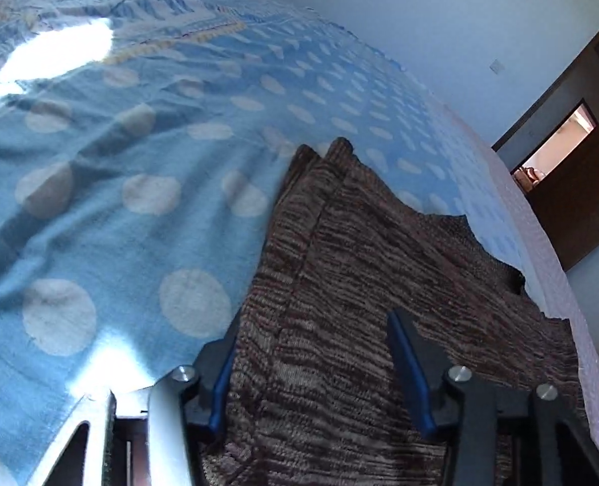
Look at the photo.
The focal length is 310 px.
How much greater is the camera distance to the spot at (x=370, y=72) than to the spot at (x=348, y=350)? Tell me briefly.

The spot at (x=370, y=72) is farther by 459 mm.

So how far away from us is the spot at (x=417, y=84) in this picture? Tell me briefly.

Its depth is about 1010 mm.

Between the spot at (x=439, y=83) and the spot at (x=380, y=434), which is nearer the lens? Tell me briefly.

The spot at (x=380, y=434).

Pick the farther one: the spot at (x=134, y=188) or the spot at (x=367, y=20). Tell me briefly.

It would be the spot at (x=367, y=20).

Measure how far the spot at (x=367, y=20) and the spot at (x=370, y=72) are from each other. Tell me briefly.

Straight line: 1555 mm.

Distance of the spot at (x=439, y=83) relative to the spot at (x=348, y=350)? Tell me briefly.

It's about 2268 mm.

